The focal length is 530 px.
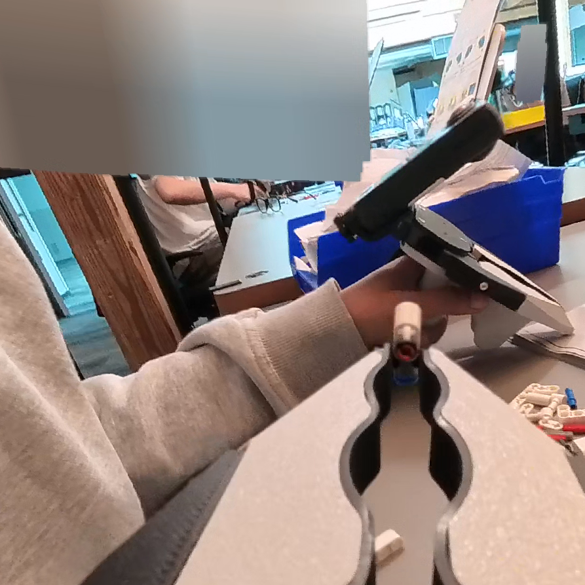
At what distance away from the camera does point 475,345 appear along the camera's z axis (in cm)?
43.4

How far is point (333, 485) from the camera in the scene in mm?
83

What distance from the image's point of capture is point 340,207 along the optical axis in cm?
56.8

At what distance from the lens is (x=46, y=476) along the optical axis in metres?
0.243

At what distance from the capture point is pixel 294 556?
0.071 metres

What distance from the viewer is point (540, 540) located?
0.066 m

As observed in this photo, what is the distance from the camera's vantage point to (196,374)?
38.2cm

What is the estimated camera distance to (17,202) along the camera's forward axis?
4795 millimetres

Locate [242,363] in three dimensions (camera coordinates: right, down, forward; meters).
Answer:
(-0.030, 0.053, 0.378)

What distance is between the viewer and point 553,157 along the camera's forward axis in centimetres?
155.7
